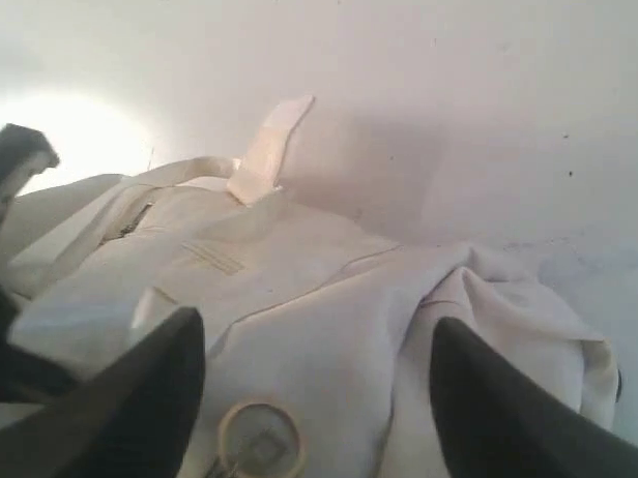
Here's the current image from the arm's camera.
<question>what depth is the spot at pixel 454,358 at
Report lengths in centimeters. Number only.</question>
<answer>10.3</answer>
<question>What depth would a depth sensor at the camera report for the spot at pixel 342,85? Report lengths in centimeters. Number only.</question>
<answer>37.8</answer>
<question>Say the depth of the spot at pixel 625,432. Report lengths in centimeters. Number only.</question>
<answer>25.6</answer>
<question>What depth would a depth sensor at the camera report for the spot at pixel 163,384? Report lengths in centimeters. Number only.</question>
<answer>9.2</answer>
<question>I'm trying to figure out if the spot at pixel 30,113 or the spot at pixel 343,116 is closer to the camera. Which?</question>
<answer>spot at pixel 343,116</answer>
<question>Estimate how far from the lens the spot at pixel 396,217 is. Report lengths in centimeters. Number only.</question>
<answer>34.1</answer>
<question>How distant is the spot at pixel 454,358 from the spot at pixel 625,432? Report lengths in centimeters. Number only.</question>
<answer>20.9</answer>
